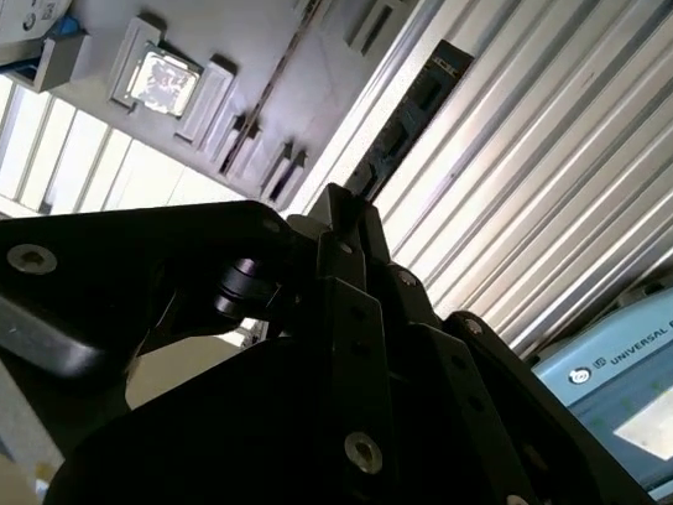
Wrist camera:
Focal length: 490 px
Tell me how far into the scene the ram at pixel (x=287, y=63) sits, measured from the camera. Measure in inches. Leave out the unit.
11.6
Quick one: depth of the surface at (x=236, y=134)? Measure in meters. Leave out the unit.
0.311
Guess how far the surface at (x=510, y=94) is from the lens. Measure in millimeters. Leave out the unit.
314
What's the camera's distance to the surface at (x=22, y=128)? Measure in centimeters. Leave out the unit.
31.6
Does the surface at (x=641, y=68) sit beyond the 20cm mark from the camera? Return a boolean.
true
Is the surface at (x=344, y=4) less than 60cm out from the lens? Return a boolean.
true
